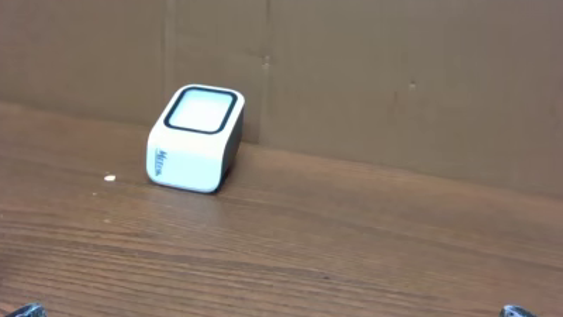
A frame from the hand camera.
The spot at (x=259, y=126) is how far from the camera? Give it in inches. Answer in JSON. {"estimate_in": 26.0}
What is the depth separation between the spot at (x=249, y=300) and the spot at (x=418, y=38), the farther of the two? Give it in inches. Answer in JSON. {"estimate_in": 7.9}
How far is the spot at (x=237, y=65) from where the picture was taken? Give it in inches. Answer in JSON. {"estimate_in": 24.9}
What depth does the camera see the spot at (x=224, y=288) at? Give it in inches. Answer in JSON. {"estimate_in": 14.9}
